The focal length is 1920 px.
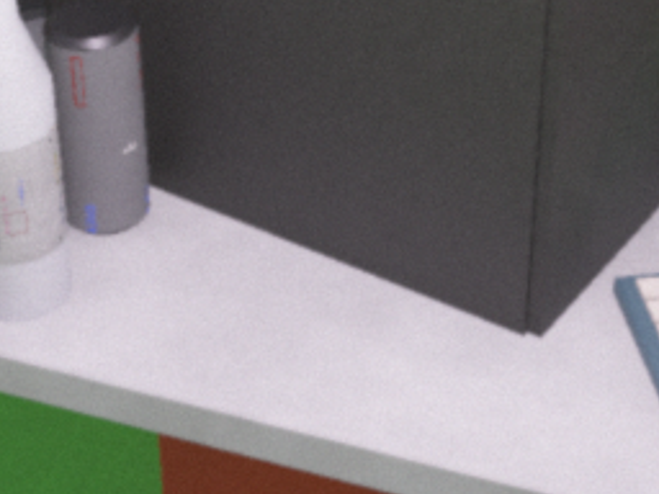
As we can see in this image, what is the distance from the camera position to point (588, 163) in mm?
1017

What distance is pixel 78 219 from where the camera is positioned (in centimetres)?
111.2

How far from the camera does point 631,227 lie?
1.110m

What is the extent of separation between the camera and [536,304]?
1034mm

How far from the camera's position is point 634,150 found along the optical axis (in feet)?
3.511
